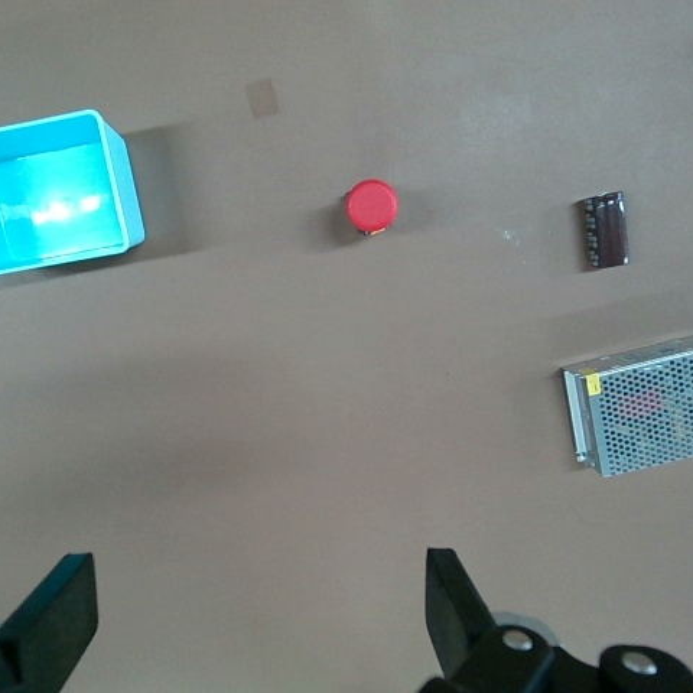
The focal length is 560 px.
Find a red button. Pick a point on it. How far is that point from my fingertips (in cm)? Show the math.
Where the fingertips would meet: pixel (263, 564), depth: about 16.4 cm
Red button: pixel (373, 198), depth: about 42.3 cm
Forward = object depth - fingertip depth = 42.3 - 16.4 = 25.9 cm
Right of the fingertips: about 6.6 cm
Down from the fingertips: about -17.9 cm
Total distance = sqrt(forward^2 + right^2 + down^2) = sqrt(25.9^2 + 6.6^2 + (-17.9)^2) = 32.2 cm
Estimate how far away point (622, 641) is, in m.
0.581
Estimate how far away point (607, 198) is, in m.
0.474
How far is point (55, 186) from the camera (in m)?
0.501
